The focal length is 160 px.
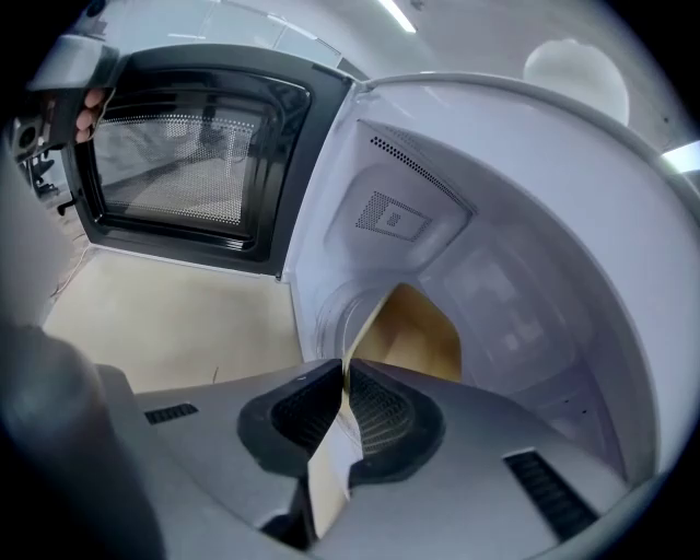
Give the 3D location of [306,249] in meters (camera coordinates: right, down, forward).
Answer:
(-0.053, -0.035, 0.195)

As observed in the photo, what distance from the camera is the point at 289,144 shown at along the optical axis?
0.11 metres

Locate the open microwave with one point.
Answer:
(514, 231)

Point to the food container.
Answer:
(418, 334)

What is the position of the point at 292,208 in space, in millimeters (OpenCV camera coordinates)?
(-60, -73, 159)

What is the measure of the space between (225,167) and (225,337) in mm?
183

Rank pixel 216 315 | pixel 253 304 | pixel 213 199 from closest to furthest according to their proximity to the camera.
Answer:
pixel 213 199 → pixel 216 315 → pixel 253 304

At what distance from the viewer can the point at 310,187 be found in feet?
0.47

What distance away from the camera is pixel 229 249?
0.18 m

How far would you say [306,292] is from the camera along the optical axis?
20.5cm

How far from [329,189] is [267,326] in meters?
0.18

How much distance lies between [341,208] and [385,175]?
0.06 m

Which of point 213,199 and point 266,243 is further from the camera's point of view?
point 266,243

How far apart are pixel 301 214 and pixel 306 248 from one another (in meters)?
0.04

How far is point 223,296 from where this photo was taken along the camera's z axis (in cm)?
18.7

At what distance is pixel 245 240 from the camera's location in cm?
18.1

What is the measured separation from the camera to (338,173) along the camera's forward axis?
0.427ft

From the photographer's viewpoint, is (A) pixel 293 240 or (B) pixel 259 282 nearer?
(A) pixel 293 240

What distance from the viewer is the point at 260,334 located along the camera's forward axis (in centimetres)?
18.7
